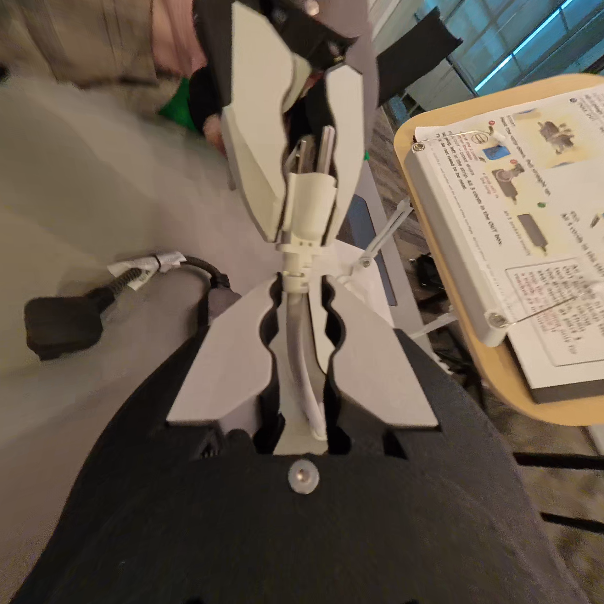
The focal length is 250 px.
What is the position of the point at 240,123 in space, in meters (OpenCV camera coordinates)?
(-0.025, -0.073, 0.104)

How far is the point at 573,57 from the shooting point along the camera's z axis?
4.537 meters

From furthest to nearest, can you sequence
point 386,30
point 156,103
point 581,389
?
point 386,30, point 156,103, point 581,389

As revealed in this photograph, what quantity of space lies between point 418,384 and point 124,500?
7.4cm

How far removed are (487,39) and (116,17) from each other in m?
6.891

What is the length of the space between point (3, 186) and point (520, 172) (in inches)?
17.86

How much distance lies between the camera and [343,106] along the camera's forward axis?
0.130 meters

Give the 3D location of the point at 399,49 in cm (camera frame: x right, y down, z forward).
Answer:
(39.0, -101.2, 101.5)

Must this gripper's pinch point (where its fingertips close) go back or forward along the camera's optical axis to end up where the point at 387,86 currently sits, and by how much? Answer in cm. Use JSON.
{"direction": "forward", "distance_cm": 78.0}

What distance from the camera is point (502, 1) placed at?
396.6 centimetres

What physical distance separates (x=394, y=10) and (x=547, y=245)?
5.490m

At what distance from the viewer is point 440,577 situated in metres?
0.038

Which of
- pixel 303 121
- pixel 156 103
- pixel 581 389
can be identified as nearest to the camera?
pixel 303 121

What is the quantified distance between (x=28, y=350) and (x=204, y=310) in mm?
116

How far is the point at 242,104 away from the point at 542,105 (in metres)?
0.353

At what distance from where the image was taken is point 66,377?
6.94 inches

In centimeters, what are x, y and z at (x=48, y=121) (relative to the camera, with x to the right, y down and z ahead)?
(-23.8, -16.9, 23.8)

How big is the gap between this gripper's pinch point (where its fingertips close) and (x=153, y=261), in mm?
151

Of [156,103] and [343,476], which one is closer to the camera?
[343,476]

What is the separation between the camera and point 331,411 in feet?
0.256

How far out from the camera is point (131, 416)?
0.210 ft

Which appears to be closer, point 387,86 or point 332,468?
point 332,468

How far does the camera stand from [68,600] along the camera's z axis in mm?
36

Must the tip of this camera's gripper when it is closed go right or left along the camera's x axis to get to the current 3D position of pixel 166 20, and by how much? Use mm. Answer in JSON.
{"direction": "left", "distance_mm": 86}

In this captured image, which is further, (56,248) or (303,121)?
(56,248)

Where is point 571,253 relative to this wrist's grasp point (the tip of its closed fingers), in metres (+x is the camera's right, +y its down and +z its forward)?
(0.226, -0.026, 0.061)

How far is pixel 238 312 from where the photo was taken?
0.330 feet
